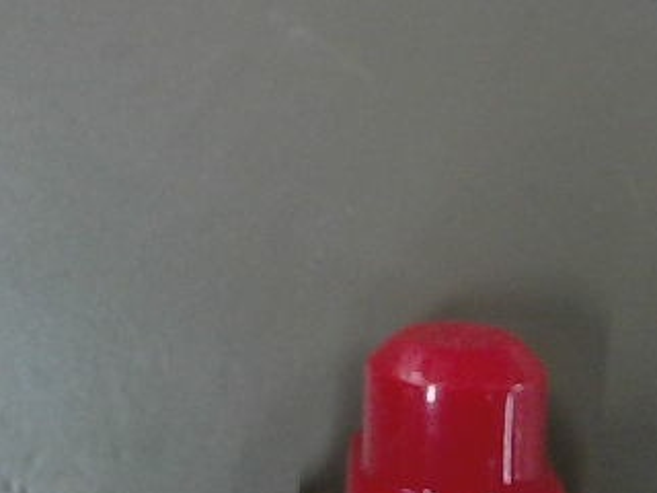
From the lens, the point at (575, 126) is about 0.15 m away.
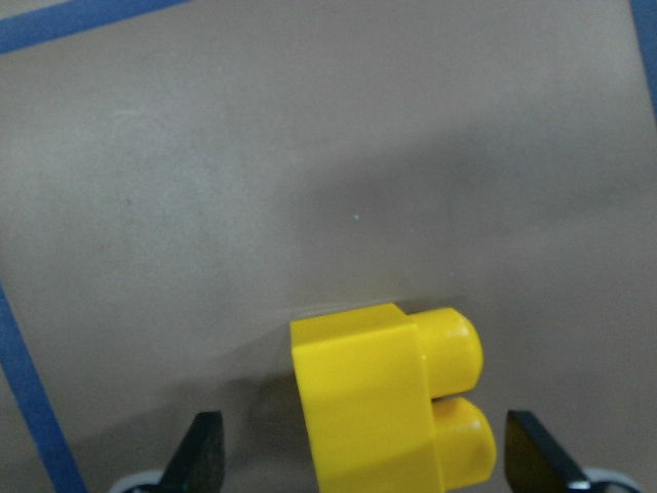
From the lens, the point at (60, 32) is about 0.15 m away.
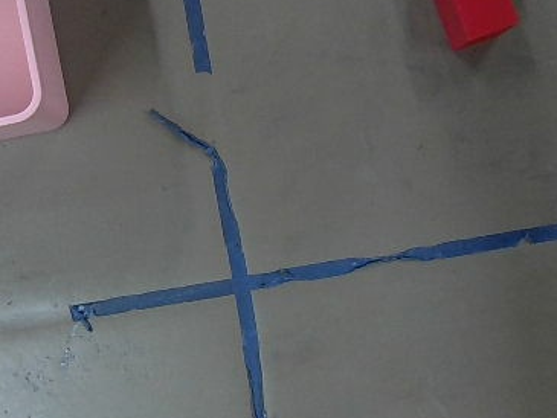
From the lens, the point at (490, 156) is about 0.45 m away.
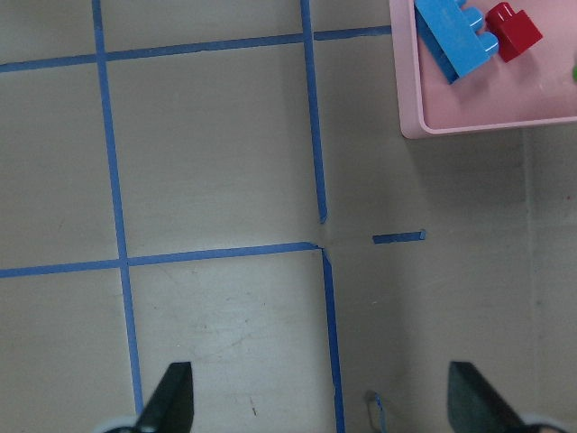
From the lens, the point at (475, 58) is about 0.44 m away.
